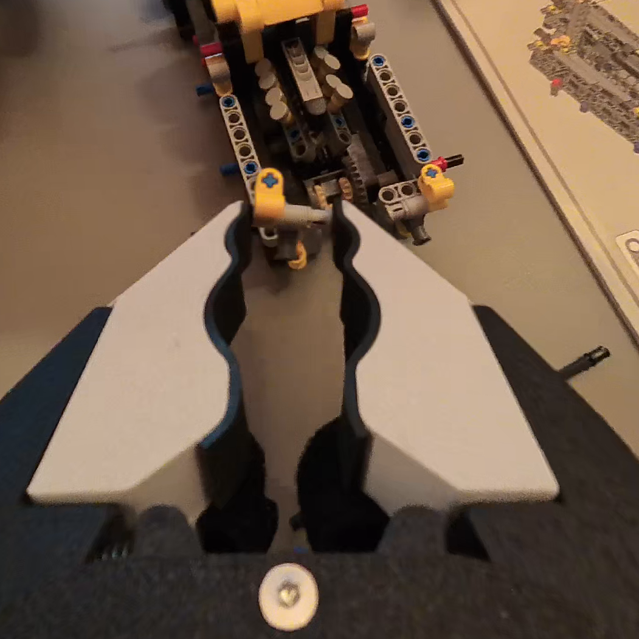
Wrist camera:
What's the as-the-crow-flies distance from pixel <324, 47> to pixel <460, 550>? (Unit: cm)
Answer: 20.0 centimetres.
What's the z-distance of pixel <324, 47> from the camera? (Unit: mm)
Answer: 202 millimetres.
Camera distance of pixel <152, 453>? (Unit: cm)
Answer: 6.9 centimetres.
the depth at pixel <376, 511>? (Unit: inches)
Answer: 7.5 inches.
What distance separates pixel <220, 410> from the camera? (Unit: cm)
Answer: 7.6 centimetres.
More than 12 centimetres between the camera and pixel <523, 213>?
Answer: Yes.
